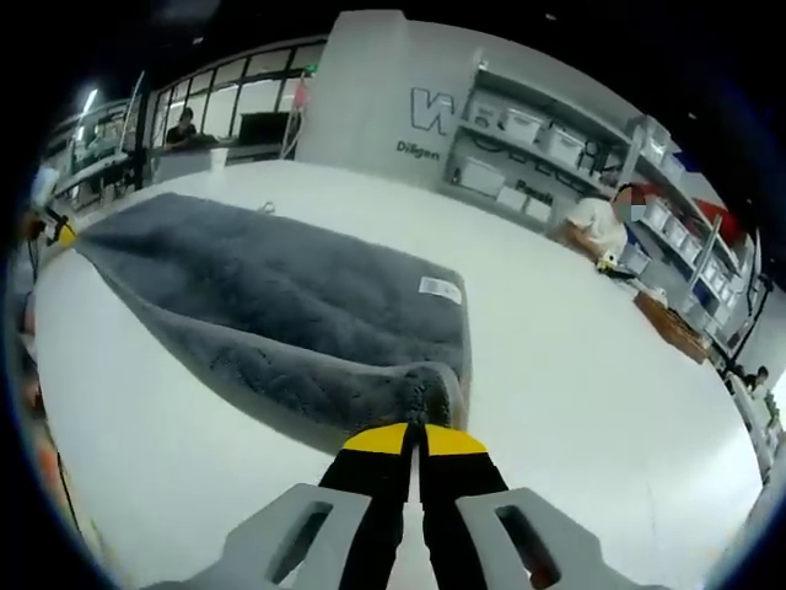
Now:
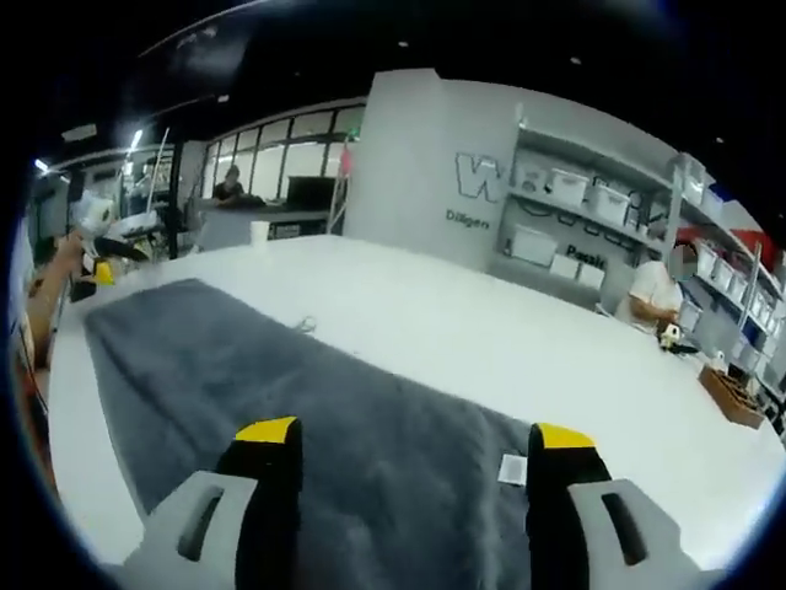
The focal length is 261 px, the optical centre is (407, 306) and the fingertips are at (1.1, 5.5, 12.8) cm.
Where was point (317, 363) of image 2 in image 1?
[277, 226]
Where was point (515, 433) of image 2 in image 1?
[432, 267]
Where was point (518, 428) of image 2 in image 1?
[436, 266]
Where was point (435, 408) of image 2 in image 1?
[368, 250]
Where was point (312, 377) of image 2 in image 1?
[273, 232]
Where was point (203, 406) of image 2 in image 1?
[194, 247]
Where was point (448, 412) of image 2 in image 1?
[379, 252]
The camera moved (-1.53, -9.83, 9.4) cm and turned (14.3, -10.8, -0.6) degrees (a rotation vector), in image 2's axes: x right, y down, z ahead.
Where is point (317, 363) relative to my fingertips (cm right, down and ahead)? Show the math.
In image 1: (277, 226)
Lens distortion: too large to triangulate
Depth by eye: about 29.5 cm
Right of the camera: about -10.8 cm
Down from the camera: about 6.9 cm
Offset = (right, down, depth) - fingertips = (-10.8, 6.9, 29.5) - (1.1, 5.5, 12.8) = (-11.9, 1.4, 16.7) cm
If I closed now, would that point be between the fingertips? no
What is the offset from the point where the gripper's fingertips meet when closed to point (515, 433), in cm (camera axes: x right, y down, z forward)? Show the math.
In image 1: (432, 267)
Lens distortion: too large to triangulate
Depth by eye: about 23.7 cm
Right of the camera: about 11.5 cm
Down from the camera: about 13.6 cm
Offset = (right, down, depth) - fingertips = (11.5, 13.6, 23.7) - (1.1, 5.5, 12.8) = (10.4, 8.1, 10.9) cm
If I closed now, would that point be between the fingertips? no
